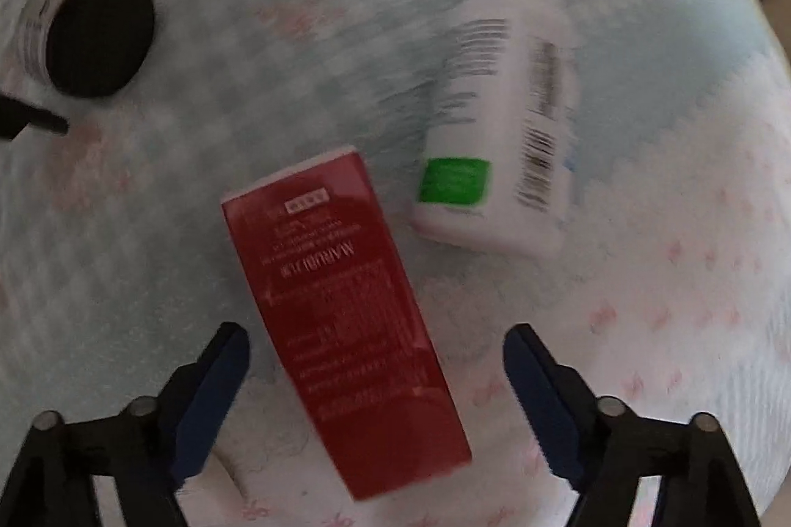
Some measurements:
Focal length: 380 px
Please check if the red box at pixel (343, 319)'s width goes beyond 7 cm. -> no
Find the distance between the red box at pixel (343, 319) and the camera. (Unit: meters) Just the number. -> 0.099
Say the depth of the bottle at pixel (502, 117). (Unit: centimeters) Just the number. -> 9.8
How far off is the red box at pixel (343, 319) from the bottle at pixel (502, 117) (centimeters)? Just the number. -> 7.1
